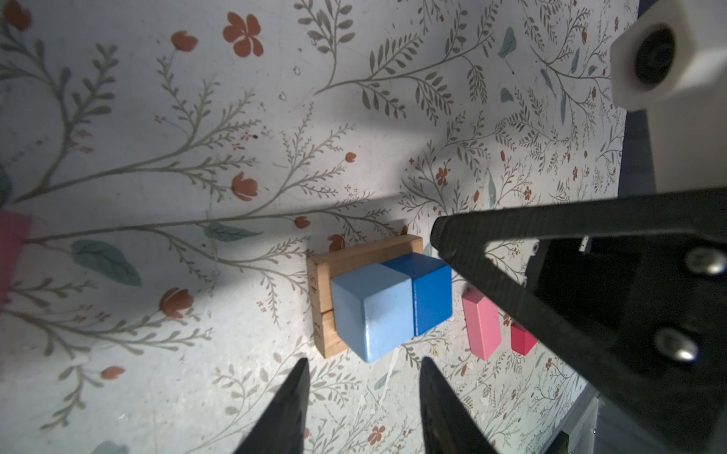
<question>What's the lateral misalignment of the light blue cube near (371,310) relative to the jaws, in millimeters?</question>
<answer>4mm to the right.</answer>
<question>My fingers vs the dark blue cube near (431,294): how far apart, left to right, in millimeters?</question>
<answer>36mm to the right.</answer>
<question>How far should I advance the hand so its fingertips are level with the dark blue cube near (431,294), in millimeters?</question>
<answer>41mm.</answer>
